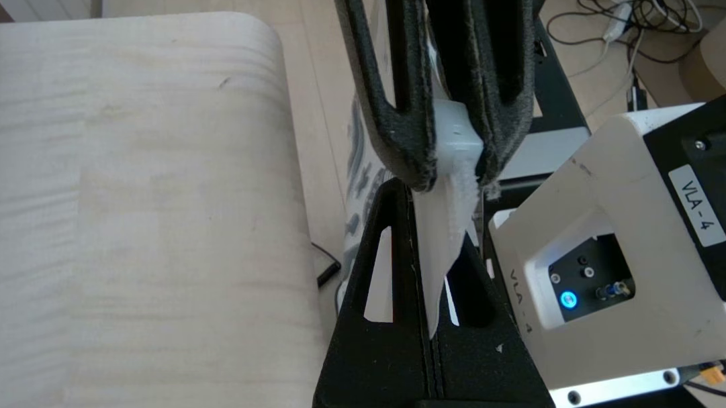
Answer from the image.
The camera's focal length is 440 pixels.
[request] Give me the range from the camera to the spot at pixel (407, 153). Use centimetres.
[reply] 7.1 centimetres
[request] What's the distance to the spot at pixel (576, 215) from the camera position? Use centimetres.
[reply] 30.9 centimetres
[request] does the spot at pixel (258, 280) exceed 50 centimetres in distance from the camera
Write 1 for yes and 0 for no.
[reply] 0
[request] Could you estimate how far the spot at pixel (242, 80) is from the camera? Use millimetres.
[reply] 316 millimetres
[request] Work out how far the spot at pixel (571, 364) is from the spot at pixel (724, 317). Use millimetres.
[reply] 160 millimetres
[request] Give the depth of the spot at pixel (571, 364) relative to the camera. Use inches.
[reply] 13.4 inches
